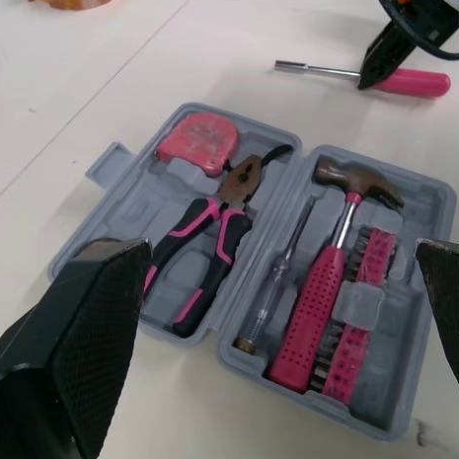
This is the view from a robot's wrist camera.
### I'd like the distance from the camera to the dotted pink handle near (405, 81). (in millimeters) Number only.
388

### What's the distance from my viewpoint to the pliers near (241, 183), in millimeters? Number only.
317

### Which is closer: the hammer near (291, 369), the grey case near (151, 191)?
hammer

